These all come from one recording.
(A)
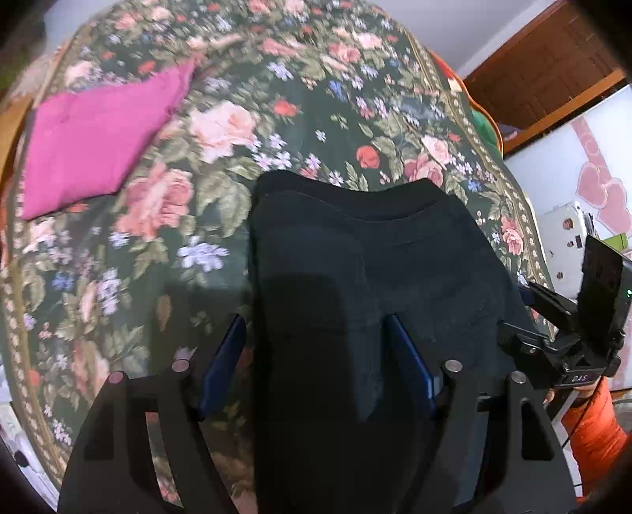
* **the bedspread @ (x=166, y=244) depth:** 128 millimeters
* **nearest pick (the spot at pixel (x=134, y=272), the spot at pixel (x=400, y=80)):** the spot at pixel (x=134, y=272)
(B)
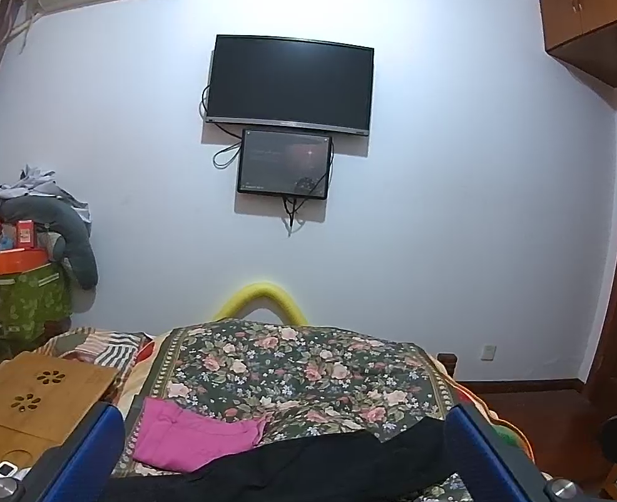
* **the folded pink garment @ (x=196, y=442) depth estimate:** 636 millimeters
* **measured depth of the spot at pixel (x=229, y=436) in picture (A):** 94 millimeters
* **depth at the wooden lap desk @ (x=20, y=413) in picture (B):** 605 millimeters
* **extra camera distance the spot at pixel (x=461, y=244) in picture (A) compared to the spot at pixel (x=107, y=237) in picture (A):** 39 millimeters
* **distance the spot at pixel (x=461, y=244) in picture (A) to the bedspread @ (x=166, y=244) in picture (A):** 207 millimeters
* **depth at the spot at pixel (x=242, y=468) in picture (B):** 503 millimeters
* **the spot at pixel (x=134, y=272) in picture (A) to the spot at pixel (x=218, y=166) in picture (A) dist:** 90 millimeters
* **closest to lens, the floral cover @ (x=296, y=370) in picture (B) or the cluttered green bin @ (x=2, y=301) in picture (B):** the floral cover
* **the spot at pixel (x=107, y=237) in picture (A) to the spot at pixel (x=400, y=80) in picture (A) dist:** 438 millimeters
